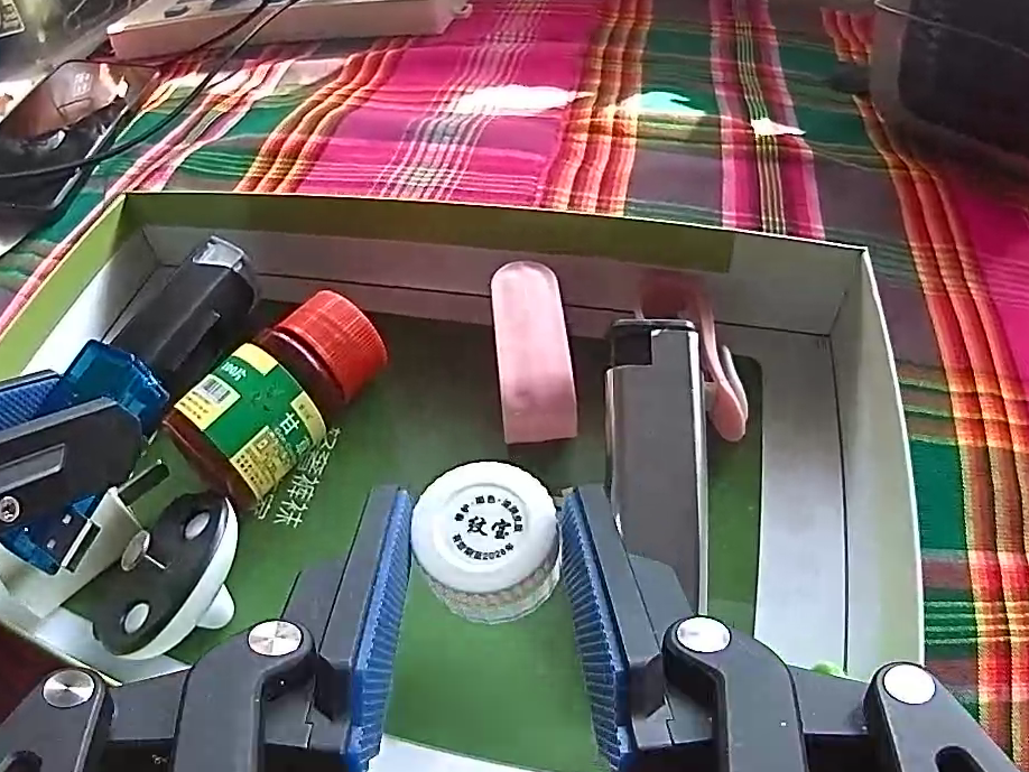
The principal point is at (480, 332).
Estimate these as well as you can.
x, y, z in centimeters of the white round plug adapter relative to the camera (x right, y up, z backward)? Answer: (-6.6, -5.3, -13.1)
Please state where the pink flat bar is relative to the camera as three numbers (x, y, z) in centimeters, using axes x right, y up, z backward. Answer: (1.4, -0.5, -16.6)
